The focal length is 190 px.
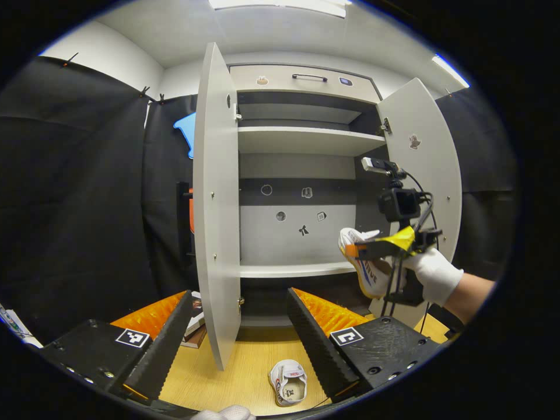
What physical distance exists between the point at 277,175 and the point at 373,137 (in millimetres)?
384

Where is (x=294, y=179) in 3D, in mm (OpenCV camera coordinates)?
(59, -131, 701)

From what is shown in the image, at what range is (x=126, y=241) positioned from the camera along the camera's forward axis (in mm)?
624

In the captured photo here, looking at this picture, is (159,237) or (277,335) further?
(159,237)

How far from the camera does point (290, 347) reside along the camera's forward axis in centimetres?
43.3

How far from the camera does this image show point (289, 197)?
702 mm

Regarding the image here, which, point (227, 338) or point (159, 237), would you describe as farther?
point (159, 237)

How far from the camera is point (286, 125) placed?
26.08 inches

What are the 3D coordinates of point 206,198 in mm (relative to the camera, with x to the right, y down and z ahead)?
(-84, -15, 203)

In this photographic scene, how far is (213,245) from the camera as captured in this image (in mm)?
226

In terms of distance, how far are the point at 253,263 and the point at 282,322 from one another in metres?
0.279

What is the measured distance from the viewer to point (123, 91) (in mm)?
485

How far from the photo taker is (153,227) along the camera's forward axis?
783 mm

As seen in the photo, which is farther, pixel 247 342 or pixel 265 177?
pixel 265 177

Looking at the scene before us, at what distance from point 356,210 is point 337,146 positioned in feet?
1.002

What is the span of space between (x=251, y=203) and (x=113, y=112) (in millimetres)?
833

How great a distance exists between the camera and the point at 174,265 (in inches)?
32.38
